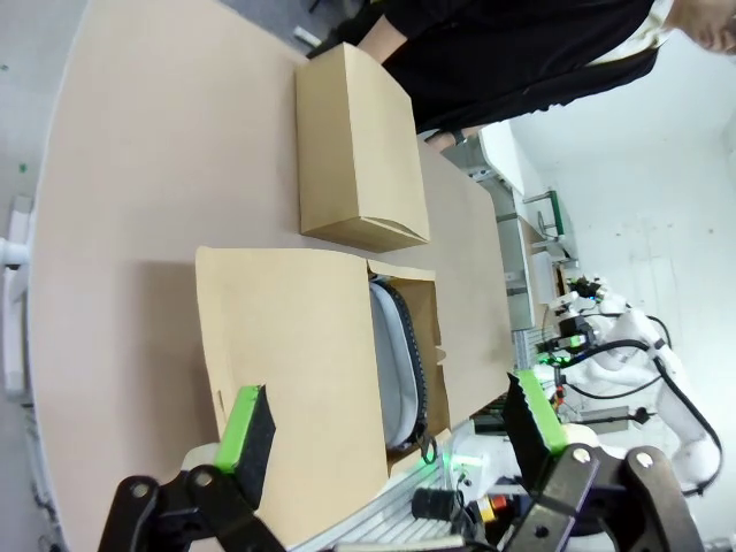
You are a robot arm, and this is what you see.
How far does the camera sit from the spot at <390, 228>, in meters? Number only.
0.52
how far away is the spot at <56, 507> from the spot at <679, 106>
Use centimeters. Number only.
350
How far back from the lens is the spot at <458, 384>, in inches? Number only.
32
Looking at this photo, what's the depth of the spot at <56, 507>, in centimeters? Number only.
21
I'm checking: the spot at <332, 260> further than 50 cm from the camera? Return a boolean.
False
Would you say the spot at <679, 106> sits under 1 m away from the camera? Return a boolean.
False
